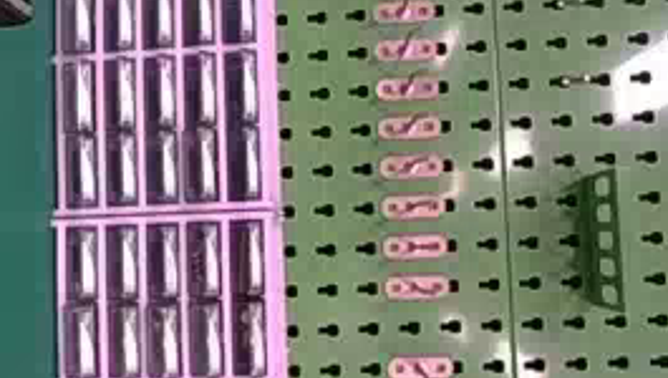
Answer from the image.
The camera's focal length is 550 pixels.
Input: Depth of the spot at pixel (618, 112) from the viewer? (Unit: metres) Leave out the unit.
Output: 0.702
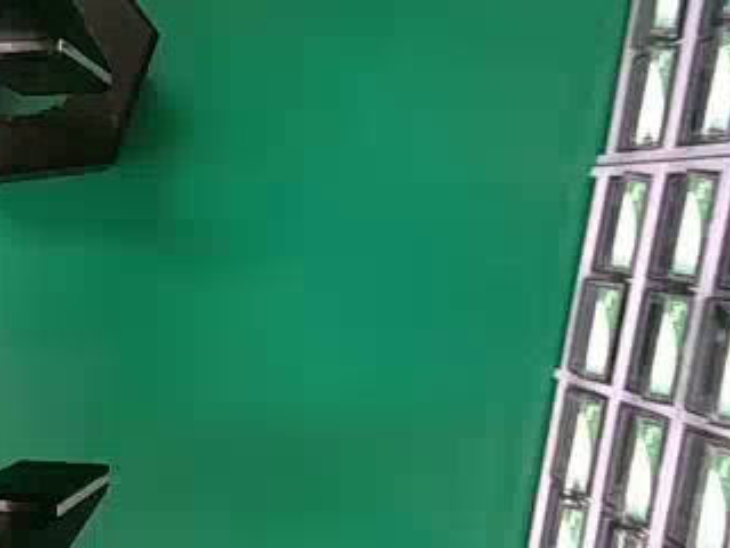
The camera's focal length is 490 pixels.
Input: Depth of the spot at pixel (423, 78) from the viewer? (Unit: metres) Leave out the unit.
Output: 0.330
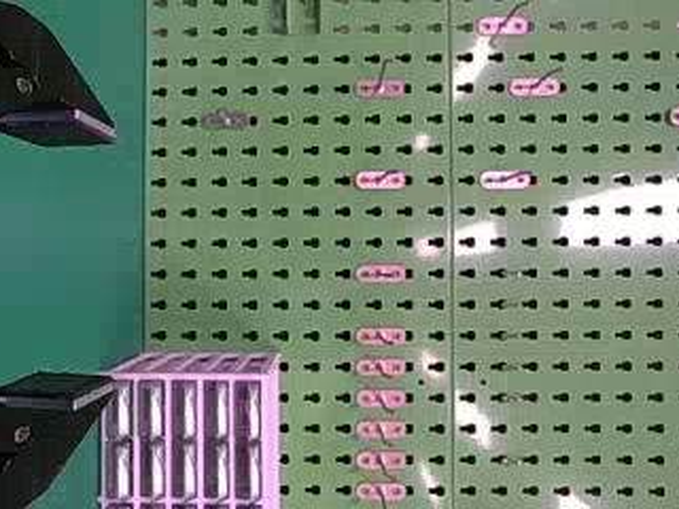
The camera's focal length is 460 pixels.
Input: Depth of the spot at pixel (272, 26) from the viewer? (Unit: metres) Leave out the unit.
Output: 0.738
